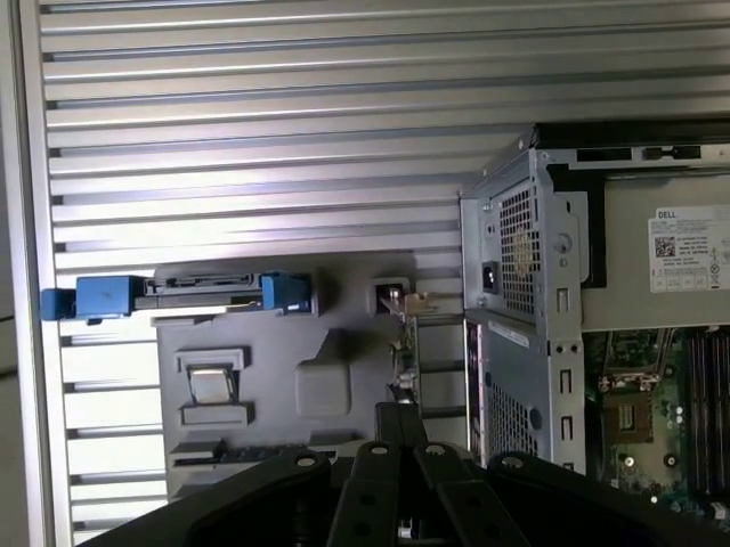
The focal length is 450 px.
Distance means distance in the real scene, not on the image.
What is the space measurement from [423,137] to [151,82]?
9.21 inches

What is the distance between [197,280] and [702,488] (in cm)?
42.4

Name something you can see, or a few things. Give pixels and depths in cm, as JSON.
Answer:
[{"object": "ram", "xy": [225, 454], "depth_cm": 36.5}]

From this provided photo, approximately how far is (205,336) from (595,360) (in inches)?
12.63

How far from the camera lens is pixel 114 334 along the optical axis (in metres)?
0.378

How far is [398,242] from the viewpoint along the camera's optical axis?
379 mm

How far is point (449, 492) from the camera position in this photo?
90 millimetres

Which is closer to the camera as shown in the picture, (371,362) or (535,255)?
(535,255)

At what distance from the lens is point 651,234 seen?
22.4cm

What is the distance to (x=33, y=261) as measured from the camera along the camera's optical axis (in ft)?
1.255

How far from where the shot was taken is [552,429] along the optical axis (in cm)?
21.0

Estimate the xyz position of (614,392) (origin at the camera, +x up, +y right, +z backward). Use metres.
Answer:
(-0.094, 0.204, -0.367)

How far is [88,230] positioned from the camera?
14.87 inches

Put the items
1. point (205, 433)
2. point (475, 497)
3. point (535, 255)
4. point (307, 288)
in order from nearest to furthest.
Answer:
1. point (475, 497)
2. point (535, 255)
3. point (307, 288)
4. point (205, 433)

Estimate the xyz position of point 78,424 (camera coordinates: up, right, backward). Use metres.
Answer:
(-0.124, -0.244, -0.379)

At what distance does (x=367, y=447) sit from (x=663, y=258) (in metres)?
0.192

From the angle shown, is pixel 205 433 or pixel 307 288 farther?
pixel 205 433

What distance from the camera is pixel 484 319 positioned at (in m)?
0.314
